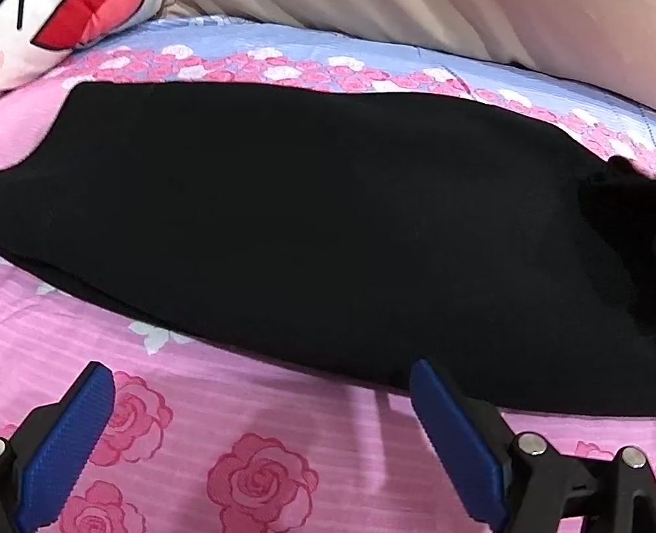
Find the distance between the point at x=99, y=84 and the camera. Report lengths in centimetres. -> around 23.2 centimetres
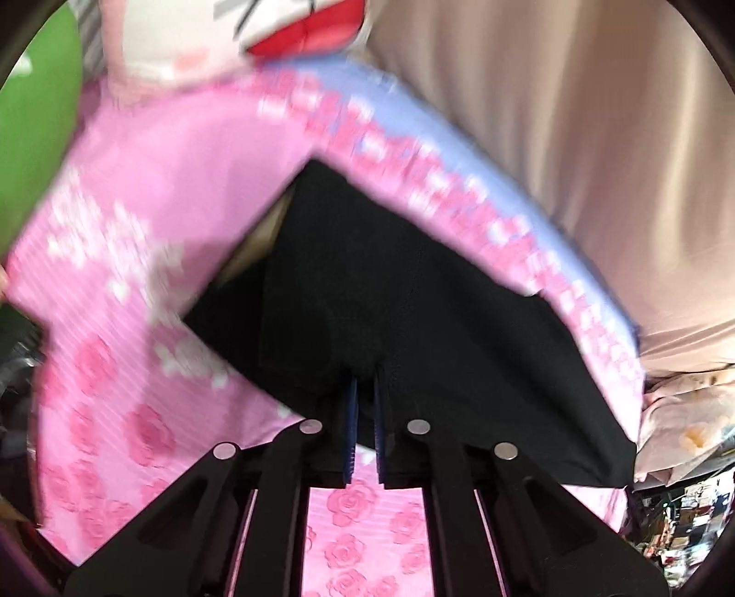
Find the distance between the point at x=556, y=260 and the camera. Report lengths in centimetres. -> around 40.9 centimetres
